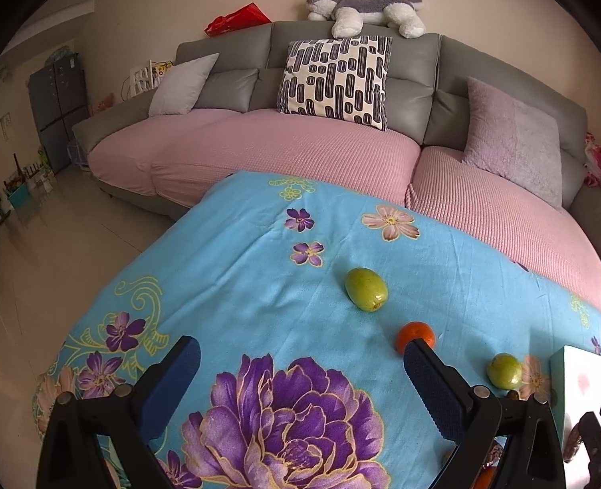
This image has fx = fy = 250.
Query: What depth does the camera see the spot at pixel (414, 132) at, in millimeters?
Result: 786 mm
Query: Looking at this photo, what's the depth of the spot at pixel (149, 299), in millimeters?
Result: 235 mm
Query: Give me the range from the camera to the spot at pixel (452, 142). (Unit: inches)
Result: 28.2 in
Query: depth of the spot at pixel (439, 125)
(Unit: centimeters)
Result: 73.0 cm
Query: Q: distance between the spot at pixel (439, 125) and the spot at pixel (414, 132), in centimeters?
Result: 10.6 cm
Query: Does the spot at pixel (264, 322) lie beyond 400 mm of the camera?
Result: no
